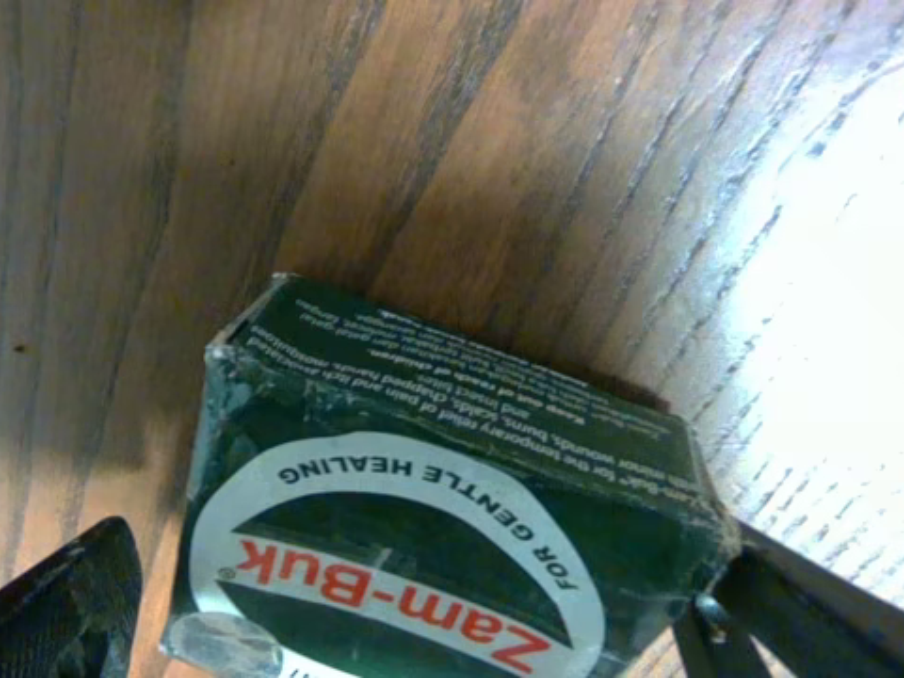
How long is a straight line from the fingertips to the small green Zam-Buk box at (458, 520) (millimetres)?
26 millimetres
